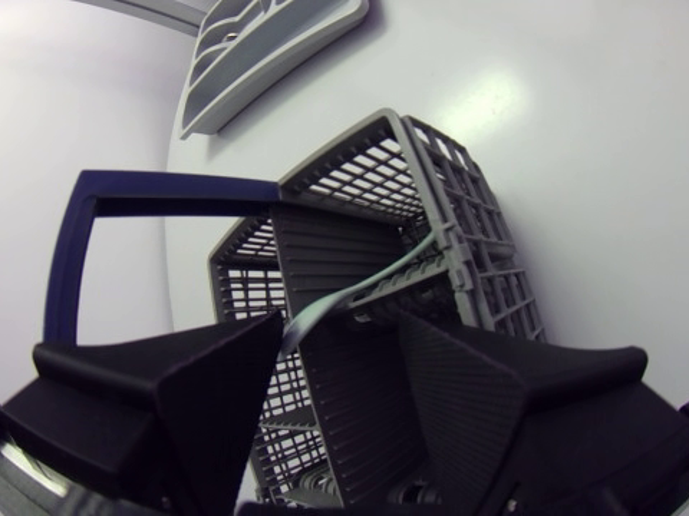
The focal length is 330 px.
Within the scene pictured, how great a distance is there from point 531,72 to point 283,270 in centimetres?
20.2

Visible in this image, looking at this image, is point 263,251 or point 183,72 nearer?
point 263,251

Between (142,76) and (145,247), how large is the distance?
0.539 meters

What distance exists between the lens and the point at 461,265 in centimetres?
8.9

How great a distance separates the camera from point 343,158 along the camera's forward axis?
0.416 feet

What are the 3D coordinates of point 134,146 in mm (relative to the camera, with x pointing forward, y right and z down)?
(645, -519, -265)

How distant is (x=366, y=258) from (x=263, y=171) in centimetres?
24.4

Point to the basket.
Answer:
(470, 215)

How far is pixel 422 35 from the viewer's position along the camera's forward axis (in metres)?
0.222

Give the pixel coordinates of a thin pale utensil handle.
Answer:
(383, 273)

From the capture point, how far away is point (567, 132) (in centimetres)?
15.5

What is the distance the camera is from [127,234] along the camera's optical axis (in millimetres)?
579

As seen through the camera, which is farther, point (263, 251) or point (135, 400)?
point (263, 251)

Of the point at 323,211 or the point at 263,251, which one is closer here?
the point at 323,211

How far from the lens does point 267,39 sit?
13.68 inches

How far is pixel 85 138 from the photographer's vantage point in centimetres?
54.7

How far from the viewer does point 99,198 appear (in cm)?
8.3

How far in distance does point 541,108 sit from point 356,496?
24.1 centimetres

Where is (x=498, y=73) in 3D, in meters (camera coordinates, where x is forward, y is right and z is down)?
(0.183, 0.110, -0.127)
